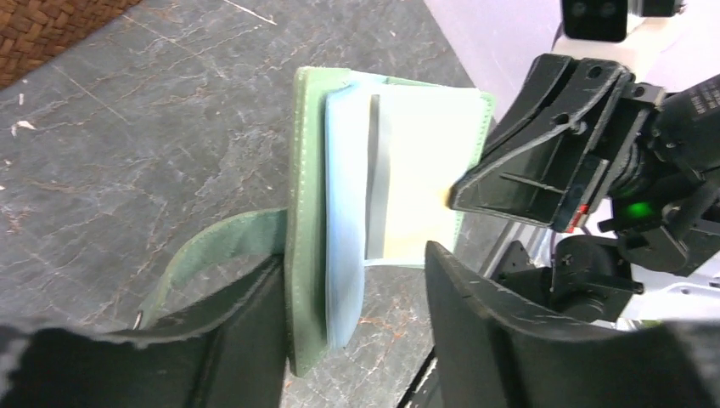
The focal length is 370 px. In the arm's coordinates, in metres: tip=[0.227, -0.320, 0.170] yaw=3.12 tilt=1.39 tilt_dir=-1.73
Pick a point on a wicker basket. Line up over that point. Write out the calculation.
Wicker basket: pixel (43, 25)
Where the gripper would land: (361, 250)
Gap right in the image ≈ -0.146 m
Gap up in the image ≈ 0.138 m
Image right, in the arm's axes = (cos(yaw), sin(yaw)) = (cos(3.12), sin(3.12)) = (-1.000, 0.022)
Image up, in the arm's axes = (-sin(yaw), cos(yaw)) = (-0.022, -1.000)
Move = gap right * image right + gap up * image up = -0.146 * (-1.000, 0.022) + 0.138 * (-0.022, -1.000) = (0.143, -0.141) m
Goal = tip + move = (0.227, -0.320) + (0.143, -0.141) = (0.370, -0.461) m
Length of the move = sqrt(0.143^2 + (-0.141)^2) = 0.201 m
Lined up before moving (within 0.02 m)? 0.201 >= 0.02, so no
